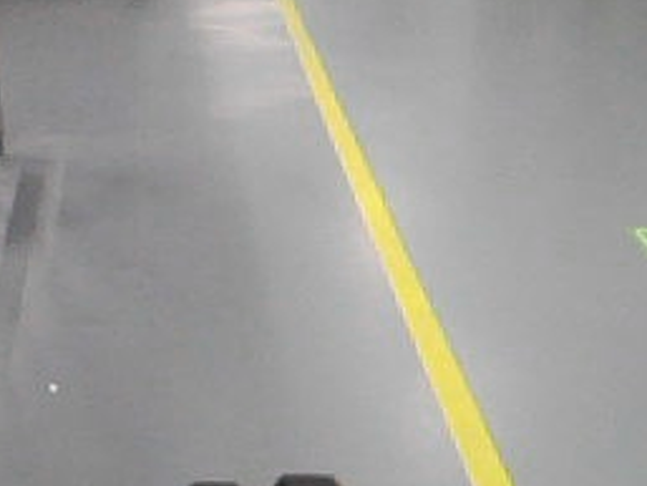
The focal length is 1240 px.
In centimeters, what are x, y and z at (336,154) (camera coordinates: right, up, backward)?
(3.0, 19.9, -282.4)

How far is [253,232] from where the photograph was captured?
2.44 meters

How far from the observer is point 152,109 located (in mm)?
3123

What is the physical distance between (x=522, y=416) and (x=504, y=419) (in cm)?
2.8

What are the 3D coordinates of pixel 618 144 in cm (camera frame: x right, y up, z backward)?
(67.3, 22.4, -288.4)

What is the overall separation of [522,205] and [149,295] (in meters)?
0.83

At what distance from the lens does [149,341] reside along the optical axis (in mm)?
2037

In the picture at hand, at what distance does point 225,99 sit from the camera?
3.19 m

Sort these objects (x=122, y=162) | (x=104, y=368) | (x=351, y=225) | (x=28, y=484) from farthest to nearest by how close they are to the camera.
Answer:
(x=122, y=162)
(x=351, y=225)
(x=104, y=368)
(x=28, y=484)

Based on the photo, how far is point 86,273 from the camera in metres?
2.27

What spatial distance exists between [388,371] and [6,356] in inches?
24.23

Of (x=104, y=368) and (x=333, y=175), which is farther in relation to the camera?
(x=333, y=175)

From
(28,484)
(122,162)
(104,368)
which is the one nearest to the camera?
(28,484)

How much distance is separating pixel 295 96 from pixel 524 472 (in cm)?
168.2

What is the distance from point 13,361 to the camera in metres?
1.97

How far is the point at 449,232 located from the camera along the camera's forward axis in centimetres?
244.4

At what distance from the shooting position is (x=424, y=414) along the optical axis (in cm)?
184.3

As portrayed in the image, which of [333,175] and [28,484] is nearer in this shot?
[28,484]

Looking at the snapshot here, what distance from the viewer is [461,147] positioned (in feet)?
9.45

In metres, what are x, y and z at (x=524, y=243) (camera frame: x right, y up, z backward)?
(0.385, -0.001, -2.396)

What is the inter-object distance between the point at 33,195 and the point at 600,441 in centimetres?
134.3

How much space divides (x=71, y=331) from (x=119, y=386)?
0.656 feet

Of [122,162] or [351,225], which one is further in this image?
[122,162]
